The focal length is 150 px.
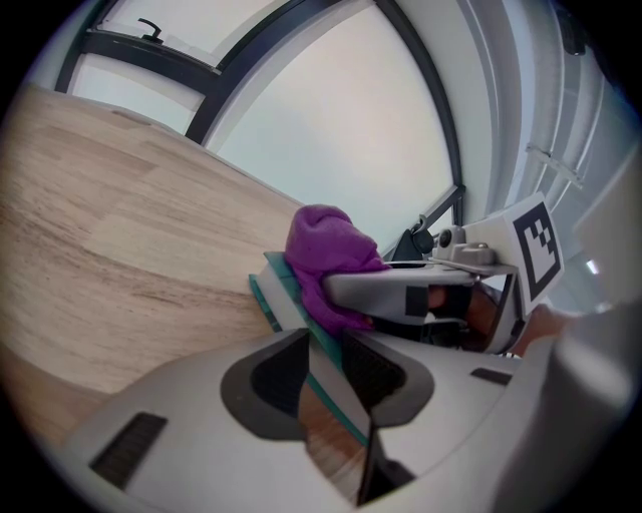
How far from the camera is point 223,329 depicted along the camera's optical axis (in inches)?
3.49

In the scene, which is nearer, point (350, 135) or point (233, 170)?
point (233, 170)

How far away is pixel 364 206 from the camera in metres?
1.002

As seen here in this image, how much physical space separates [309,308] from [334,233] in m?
0.053

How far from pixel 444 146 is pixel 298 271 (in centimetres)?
141.4

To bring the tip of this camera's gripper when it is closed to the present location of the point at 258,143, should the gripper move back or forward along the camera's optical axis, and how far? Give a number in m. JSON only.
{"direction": "forward", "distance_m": 0.446}

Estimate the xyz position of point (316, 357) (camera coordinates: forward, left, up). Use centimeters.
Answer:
(9.9, 0.3, -7.3)

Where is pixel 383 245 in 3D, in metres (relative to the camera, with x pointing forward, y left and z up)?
(1.399, -0.607, 0.110)

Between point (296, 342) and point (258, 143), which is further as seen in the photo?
point (258, 143)

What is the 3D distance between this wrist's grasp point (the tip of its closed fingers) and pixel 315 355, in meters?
0.025

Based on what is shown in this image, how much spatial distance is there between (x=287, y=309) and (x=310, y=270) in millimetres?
34

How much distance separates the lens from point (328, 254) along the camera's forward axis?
4.11 inches

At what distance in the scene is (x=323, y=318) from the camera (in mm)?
94

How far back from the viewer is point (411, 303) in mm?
79

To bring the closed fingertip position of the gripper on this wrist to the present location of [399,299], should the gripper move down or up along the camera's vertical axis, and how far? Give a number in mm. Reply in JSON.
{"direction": "up", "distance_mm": 29}

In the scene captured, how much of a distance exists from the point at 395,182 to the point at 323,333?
3.700 ft

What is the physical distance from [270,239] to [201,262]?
0.106 m

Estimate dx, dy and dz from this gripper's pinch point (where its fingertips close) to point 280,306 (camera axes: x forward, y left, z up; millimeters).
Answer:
(1, 39, 16)

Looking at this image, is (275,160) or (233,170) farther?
(275,160)

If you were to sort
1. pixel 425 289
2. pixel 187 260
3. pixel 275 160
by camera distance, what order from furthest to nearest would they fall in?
1. pixel 275 160
2. pixel 187 260
3. pixel 425 289

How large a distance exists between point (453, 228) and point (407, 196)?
1174mm

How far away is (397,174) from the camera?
2.886 feet

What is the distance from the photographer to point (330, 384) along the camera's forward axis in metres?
0.091

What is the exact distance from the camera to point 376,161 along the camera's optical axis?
0.779 metres

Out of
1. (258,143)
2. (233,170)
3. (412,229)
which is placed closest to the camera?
(233,170)

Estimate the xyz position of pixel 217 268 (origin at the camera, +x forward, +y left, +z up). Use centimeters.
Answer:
(11.8, 9.1, -0.9)

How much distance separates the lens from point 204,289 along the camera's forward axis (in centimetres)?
9.7
